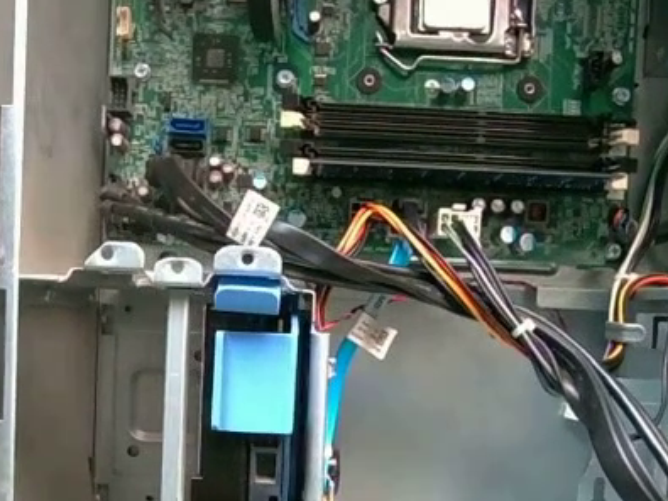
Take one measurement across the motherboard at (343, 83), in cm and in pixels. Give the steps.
Real size ≈ 24.4 cm
Endpoints: (110, 75), (635, 94)
Apparent size = √((635 − 110)² + (94 − 75)²) = 525 px
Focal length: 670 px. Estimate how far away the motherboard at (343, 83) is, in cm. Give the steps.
Depth = focal length × real size / apparent size = 670 × 24.4 / 525 = 31.1 cm
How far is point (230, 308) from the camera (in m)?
0.169
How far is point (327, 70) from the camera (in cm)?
30.9
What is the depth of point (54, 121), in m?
0.250
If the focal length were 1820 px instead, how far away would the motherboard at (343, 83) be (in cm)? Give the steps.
Depth = focal length × real size / apparent size = 1820 × 24.4 / 525 = 84.6 cm
